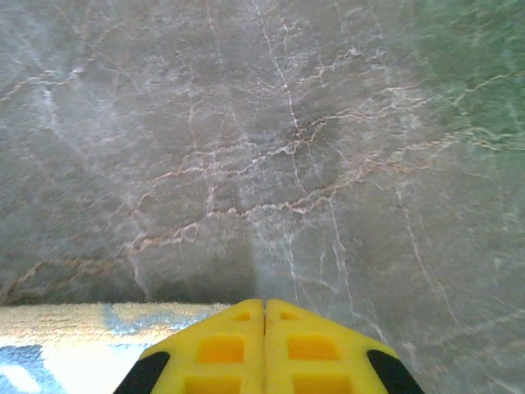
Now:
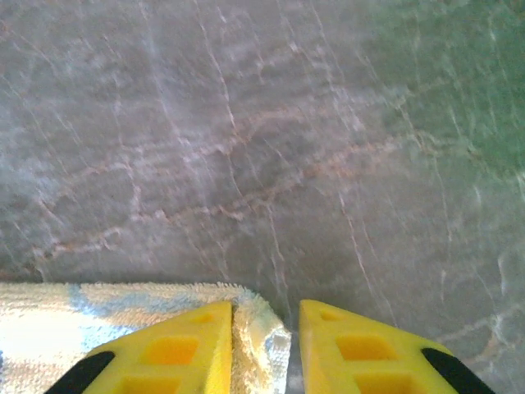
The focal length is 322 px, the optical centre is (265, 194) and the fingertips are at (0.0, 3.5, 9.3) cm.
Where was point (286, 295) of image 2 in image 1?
[347, 281]
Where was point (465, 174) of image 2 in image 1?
[523, 167]
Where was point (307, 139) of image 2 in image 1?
[365, 138]
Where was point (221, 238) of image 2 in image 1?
[287, 231]
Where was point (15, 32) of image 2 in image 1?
[101, 53]
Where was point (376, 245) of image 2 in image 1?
[432, 235]
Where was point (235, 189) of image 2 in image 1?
[300, 186]
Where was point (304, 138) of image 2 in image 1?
[363, 137]
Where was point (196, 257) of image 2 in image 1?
[265, 248]
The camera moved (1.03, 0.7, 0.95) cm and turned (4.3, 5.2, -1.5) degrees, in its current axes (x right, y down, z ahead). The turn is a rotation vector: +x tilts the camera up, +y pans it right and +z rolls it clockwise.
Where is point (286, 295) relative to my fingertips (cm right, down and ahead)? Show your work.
Same point in image 1: (347, 281)
Lens distortion: small
Without the rotation = (347, 281) rotated by (-4.3, -5.2, 1.5) degrees = (315, 307)
Disparity in x = 315 − 286 = 29 px
Pixels from centre = 315 − 265 = 50 px
Depth = (focal length × move right − pixels from centre × move ahead) ÷ disparity = (322 × 1.03 − 50 × 0.95) ÷ 29 = (331.66 − 47.5) ÷ 29 = 284.16 ÷ 29 = 9.8 cm
Right of the camera = (x − centre x) × depth ÷ focal length = (286 − 265) × 9.8 ÷ 322 = 0.6 cm
Down from the camera = (y − centre y) × depth ÷ focal length = (295 − 194) × 9.8 ÷ 322 = 3.1 cm
Offset = (right, down, depth) − fingertips = (0.6, 3.1, 9.8) − (0.0, 3.5, 9.3) = (0.6, -0.4, 0.5) cm
Between the fingers? maybe
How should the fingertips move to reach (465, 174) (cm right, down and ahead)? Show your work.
Same point in image 1: (523, 167)
Lens distortion: small
Without the rotation = (523, 167) rotated by (-4.3, -5.2, 1.5) degrees = (478, 198)
Disparity in y = 198 − 174 = 24 px
Pixels from centre = 198 − 194 = 4 px
Depth = (focal length × move down − pixels from centre × move ahead) ÷ disparity = (322 × 0.7 − 4 × 0.95) ÷ 24 = (225.4 − 3.8) ÷ 24 = 221.6 ÷ 24 = 9.2 cm
Right of the camera = (x − centre x) × depth ÷ focal length = (465 − 265) × 9.2 ÷ 322 = 5.7 cm
Down from the camera = (y − centre y) × depth ÷ focal length = (174 − 194) × 9.2 ÷ 322 = -0.6 cm
Offset = (right, down, depth) − fingertips = (5.7, -0.6, 9.2) − (0.0, 3.5, 9.3) = (5.7, -4.1, -0.1) cm
Between the fingers? no
